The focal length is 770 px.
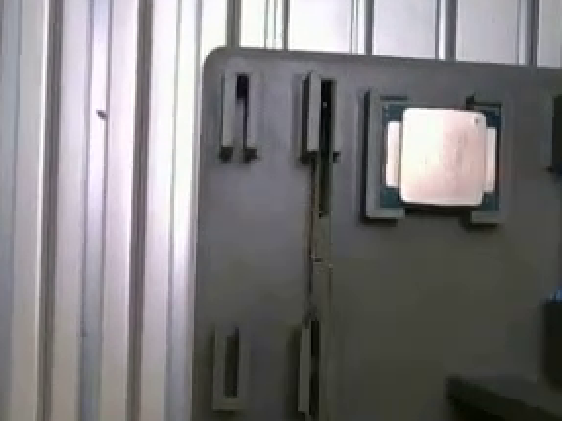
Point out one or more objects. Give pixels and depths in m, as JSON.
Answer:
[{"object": "ram", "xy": [318, 286], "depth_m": 0.344}, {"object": "processor chip", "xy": [443, 161], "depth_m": 0.344}, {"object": "grey tray", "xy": [414, 345], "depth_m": 0.347}]

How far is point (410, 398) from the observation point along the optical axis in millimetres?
344

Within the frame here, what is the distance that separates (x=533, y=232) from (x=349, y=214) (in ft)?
0.28

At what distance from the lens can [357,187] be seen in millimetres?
351

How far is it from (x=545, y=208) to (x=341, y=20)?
0.13 meters

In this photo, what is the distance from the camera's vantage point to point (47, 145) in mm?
351

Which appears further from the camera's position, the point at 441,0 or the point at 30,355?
the point at 441,0

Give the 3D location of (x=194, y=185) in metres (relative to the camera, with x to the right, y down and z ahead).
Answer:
(-0.039, -0.011, 0.355)

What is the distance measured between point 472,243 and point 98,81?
185mm

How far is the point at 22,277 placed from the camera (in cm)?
34.0

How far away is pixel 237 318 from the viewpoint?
34.0cm

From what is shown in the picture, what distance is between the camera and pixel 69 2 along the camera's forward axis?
1.176 ft

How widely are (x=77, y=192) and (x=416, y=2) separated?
179mm

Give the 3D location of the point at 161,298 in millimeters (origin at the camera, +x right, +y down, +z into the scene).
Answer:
(-54, 40, 348)

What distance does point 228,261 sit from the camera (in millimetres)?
343

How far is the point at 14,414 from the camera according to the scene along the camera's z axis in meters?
0.33
